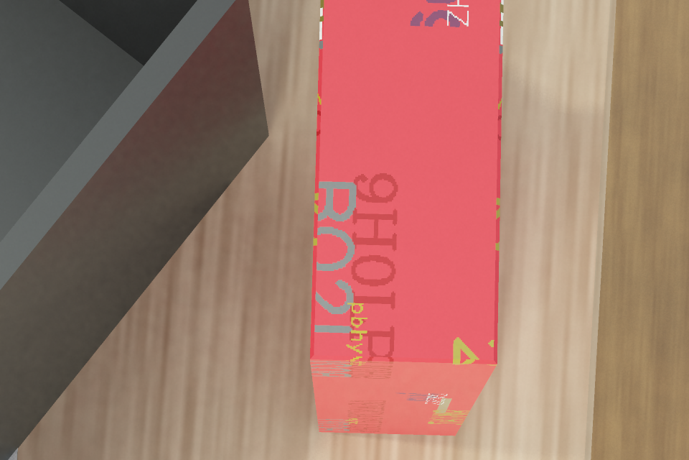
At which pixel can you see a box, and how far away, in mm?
(405, 213), 518 mm

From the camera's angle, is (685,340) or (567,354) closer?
(567,354)

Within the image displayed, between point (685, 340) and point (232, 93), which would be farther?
point (685, 340)

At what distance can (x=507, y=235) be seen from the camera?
71.7 centimetres

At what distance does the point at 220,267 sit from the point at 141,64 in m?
0.064

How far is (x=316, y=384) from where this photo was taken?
0.568m

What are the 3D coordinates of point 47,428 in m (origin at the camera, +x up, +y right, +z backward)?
(-0.056, -0.085, -0.708)

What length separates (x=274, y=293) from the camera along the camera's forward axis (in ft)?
2.343

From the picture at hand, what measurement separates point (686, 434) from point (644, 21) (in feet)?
0.773

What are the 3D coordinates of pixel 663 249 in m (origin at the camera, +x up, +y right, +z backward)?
(-0.011, 0.179, -1.390)

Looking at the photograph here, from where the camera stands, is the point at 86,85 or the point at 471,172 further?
the point at 86,85

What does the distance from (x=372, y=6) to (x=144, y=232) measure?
0.480ft

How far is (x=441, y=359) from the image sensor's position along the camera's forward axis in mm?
513

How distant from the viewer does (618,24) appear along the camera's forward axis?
4.628 feet

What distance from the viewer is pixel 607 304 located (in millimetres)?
1385

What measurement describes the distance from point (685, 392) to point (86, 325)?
0.757 metres

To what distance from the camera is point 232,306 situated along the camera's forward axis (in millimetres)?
713

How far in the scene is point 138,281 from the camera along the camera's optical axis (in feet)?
2.275
